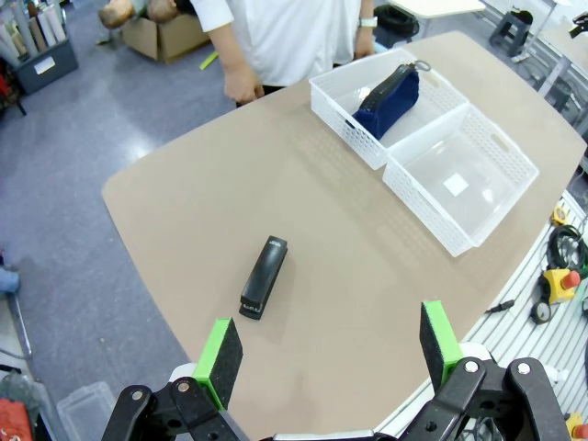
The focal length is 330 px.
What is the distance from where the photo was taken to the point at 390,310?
0.48 m

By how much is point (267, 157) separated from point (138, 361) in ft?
3.65

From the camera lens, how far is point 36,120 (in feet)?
5.95

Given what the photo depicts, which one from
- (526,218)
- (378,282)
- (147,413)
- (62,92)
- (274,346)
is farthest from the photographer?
(62,92)

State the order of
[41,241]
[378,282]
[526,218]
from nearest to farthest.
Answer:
[378,282] → [526,218] → [41,241]

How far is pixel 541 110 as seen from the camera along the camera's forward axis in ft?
2.57

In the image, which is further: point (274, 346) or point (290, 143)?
point (290, 143)

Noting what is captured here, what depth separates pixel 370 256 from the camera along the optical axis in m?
0.52

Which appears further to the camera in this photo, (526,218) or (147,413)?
(526,218)

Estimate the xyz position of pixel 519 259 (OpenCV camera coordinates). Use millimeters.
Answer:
(433, 65, 543)

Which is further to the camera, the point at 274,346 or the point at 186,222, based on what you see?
the point at 186,222

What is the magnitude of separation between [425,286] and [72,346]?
4.824ft

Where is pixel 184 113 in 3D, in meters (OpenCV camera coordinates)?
(-0.676, -0.682, 1.869)

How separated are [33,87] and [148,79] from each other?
1.10 meters

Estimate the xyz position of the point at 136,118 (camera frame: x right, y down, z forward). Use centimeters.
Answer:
(-98.7, -66.2, 183.4)

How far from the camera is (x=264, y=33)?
71.0 centimetres

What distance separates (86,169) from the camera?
163.9 centimetres

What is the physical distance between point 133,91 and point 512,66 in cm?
330.5

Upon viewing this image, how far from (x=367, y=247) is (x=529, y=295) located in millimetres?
483

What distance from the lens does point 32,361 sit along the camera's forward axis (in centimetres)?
112.8

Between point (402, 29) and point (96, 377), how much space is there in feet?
7.83

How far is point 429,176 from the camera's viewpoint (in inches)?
23.89

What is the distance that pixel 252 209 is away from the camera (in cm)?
54.5
